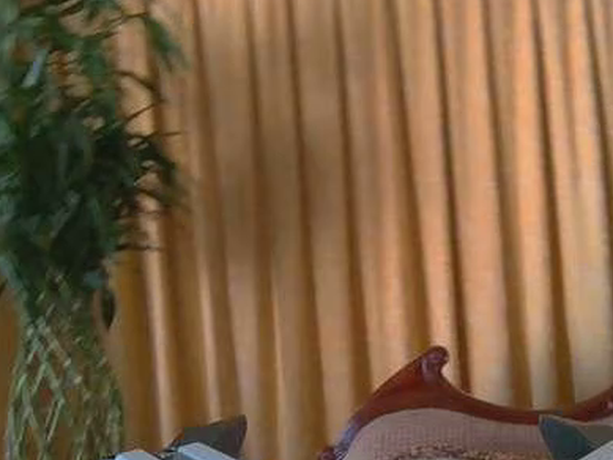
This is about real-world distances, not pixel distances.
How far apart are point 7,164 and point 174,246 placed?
0.841m

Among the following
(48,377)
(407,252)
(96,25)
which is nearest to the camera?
(48,377)

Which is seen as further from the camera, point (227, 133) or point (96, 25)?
point (227, 133)

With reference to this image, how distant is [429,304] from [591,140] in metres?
0.788

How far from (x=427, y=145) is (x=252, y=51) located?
73.8cm

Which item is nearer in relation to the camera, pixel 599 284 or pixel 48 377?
pixel 48 377

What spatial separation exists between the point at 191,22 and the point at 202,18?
4.6cm

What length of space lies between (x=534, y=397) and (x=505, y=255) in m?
0.505

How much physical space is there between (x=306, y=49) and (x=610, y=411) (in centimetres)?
159.7

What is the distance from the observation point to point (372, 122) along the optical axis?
2258 millimetres

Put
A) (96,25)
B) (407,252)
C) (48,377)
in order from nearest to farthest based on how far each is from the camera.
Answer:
(48,377) → (96,25) → (407,252)

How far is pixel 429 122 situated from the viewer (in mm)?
2207

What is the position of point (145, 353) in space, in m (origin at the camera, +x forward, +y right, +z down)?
(2.376, -0.603, 0.470)

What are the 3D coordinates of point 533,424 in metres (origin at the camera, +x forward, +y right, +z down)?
(1.517, 0.584, 0.500)

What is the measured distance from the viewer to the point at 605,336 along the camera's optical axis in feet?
6.548

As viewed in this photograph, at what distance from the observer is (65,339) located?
5.578 feet

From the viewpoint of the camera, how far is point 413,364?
163.4cm

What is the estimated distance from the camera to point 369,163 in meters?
2.252

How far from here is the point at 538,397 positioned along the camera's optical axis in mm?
2051

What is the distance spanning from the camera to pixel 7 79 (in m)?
1.727

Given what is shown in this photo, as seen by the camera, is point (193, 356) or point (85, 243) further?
point (193, 356)

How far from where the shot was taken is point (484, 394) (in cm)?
206.8

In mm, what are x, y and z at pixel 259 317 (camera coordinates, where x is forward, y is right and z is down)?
(2308, -172, 326)
